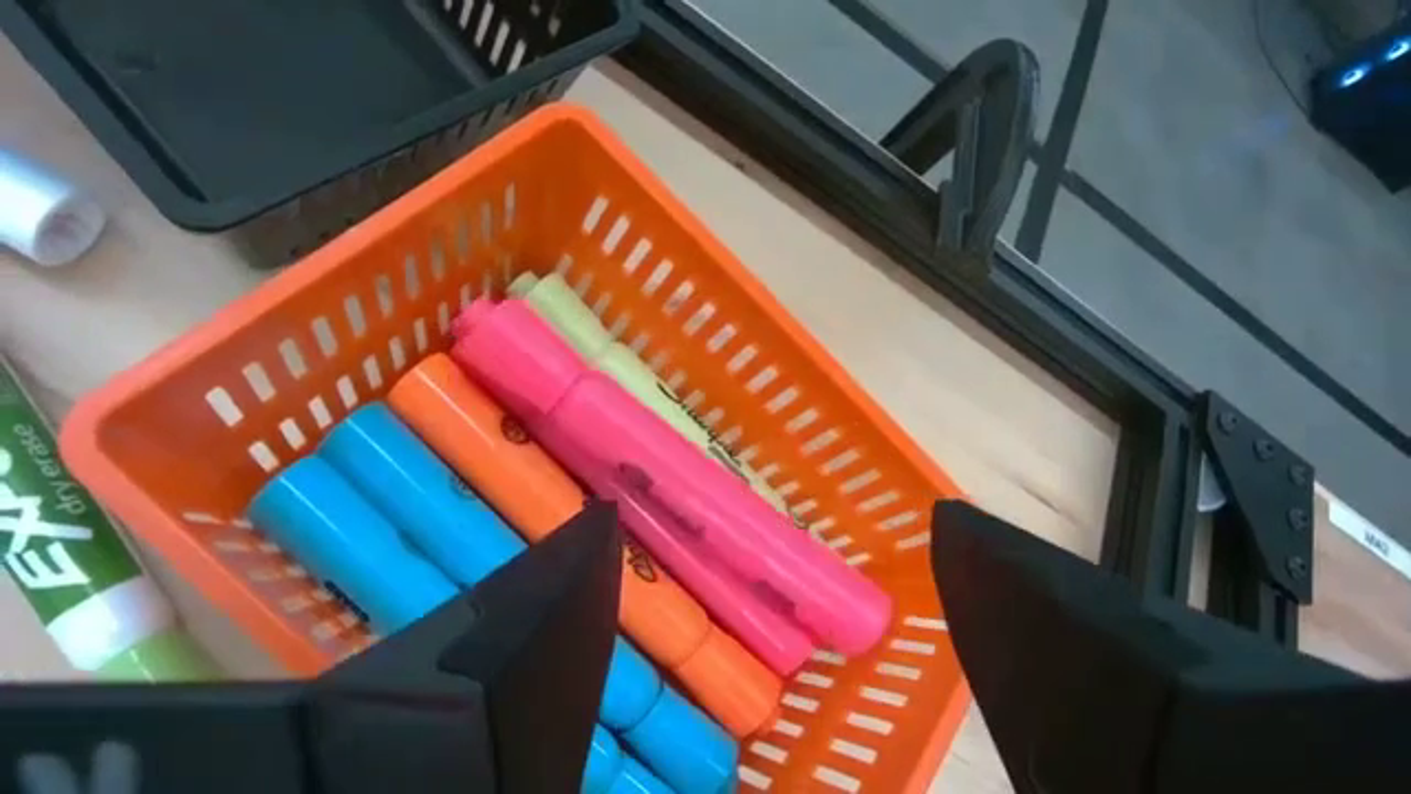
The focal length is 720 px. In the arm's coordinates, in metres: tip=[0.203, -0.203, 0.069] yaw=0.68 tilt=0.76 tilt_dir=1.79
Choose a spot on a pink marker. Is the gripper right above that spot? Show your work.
Pink marker: pixel (660, 486)
Spot straight below the gripper: (637, 559)
Gap right in the picture ≈ 0.002 m
Gap up in the picture ≈ 0.017 m
Picture right, in the arm's axes = (cos(yaw), sin(yaw)) = (cos(0.68), sin(0.68)) = (0.778, 0.629)
Picture up, in the arm's axes = (-sin(yaw), cos(yaw)) = (-0.629, 0.778)
Move = gap right × picture right + gap up × picture up = 0.002 × (0.778, 0.629) + 0.017 × (-0.629, 0.778) = (-0.009, 0.014) m
Goal = tip + move = (0.203, -0.203) + (-0.009, 0.014) = (0.194, -0.189) m
Distance to move = √((-0.009)² + 0.014²) = 0.017 m
Lined up (within 0.02 m)? 0.017 < 0.02, so yes
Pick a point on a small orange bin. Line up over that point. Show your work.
Small orange bin: pixel (885, 477)
Spot straight below the gripper: (637, 559)
Gap right in the picture ≈ 0.053 m
Gap up in the picture ≈ 0.020 m
Picture right, in the arm's axes = (cos(yaw), sin(yaw)) = (cos(0.68), sin(0.68)) = (0.778, 0.629)
Picture up, in the arm's axes = (-sin(yaw), cos(yaw)) = (-0.629, 0.778)
Move = gap right × picture right + gap up × picture up = 0.053 × (0.778, 0.629) + 0.020 × (-0.629, 0.778) = (0.029, 0.049) m
Goal = tip + move = (0.203, -0.203) + (0.029, 0.049) = (0.232, -0.154) m
Distance to move = √(0.029² + 0.049²) = 0.057 m
Lined up to begin with (within 0.02 m)? 0.057 ≥ 0.02, so no
